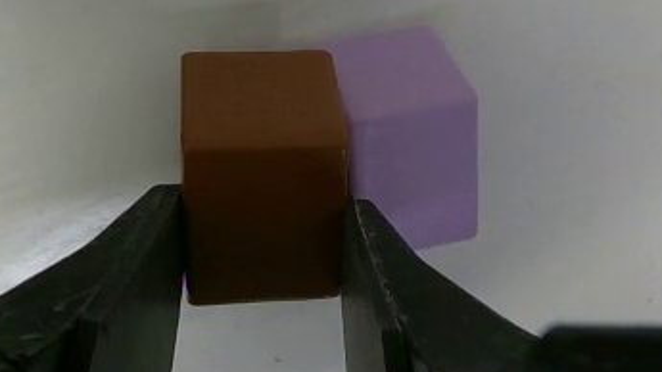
Based on the image, is the brown block @ <263, 123> more than 0.06 m across? Write 1 for yes and 0 for no.
0

Horizontal position check: is the lavender block @ <409, 100> right or left of the brown block @ <263, 123> in the image?
Right.

